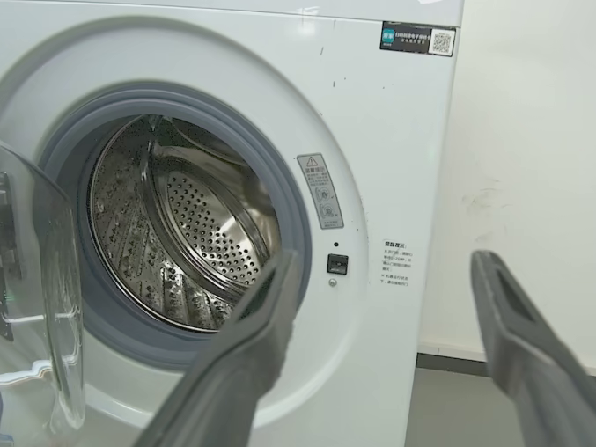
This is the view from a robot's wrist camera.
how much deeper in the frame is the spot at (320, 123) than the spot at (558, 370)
Roughly 14.3 inches farther from the camera.

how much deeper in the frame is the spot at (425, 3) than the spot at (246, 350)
Roughly 11.3 inches farther from the camera.

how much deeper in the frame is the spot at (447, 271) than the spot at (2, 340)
Roughly 27.7 inches farther from the camera.

